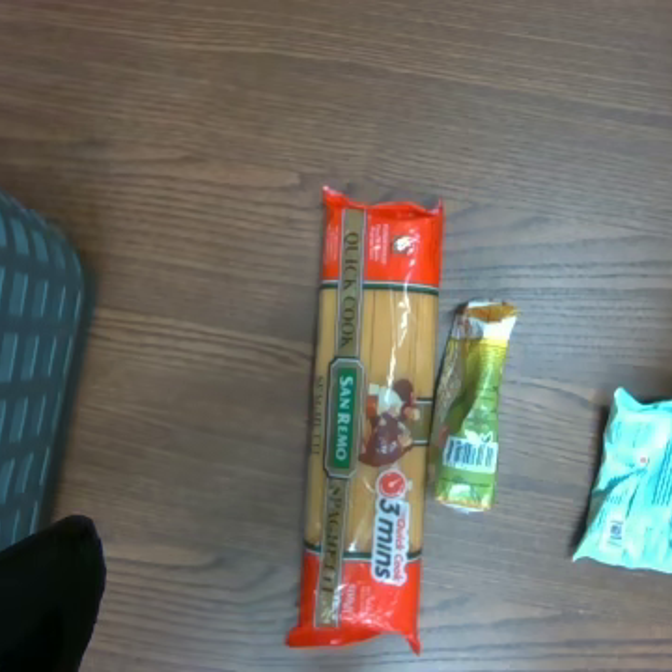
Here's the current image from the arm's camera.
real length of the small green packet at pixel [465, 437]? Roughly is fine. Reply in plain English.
At full length, the small green packet at pixel [465, 437] measures close to 14 centimetres.
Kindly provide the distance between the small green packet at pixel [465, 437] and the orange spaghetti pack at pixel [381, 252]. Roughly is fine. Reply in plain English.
From the small green packet at pixel [465, 437] to the orange spaghetti pack at pixel [381, 252] it is 13 centimetres.
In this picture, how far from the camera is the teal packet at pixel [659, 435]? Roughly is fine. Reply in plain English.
In camera coordinates, the teal packet at pixel [659, 435] has a depth of 42 centimetres.
